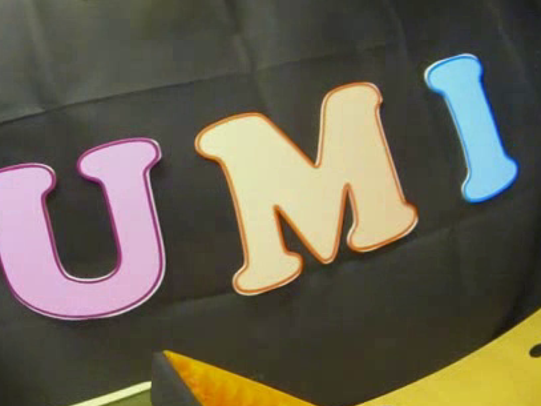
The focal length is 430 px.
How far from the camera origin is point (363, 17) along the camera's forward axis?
0.686 m

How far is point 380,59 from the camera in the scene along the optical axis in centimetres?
69.4

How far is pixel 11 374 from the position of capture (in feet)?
1.687

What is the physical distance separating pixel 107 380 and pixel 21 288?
211mm

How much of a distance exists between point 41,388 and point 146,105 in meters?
0.515

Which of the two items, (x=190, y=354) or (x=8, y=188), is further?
(x=190, y=354)

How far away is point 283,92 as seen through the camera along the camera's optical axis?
63.9 cm

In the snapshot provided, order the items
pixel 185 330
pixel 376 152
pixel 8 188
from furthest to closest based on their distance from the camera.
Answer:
pixel 376 152 → pixel 185 330 → pixel 8 188

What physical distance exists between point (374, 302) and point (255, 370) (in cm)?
22.5

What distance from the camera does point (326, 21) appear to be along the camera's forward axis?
0.668 metres

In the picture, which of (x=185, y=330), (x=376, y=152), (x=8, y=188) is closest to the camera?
(x=8, y=188)

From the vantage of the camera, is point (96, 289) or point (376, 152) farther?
point (376, 152)

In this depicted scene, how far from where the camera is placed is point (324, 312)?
663mm

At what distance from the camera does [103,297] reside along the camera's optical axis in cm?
54.8

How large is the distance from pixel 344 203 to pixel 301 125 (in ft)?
0.486

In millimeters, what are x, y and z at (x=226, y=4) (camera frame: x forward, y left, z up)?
(621, 41, 354)

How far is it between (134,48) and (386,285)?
0.586 metres

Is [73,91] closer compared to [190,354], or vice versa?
[73,91]

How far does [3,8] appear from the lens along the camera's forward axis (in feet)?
1.617

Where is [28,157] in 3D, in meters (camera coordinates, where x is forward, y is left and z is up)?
(0.506, 0.331, 0.070)

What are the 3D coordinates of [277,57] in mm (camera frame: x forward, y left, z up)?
(640, -26, 249)

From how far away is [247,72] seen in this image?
622 mm

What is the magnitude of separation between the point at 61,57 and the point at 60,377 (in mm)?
555
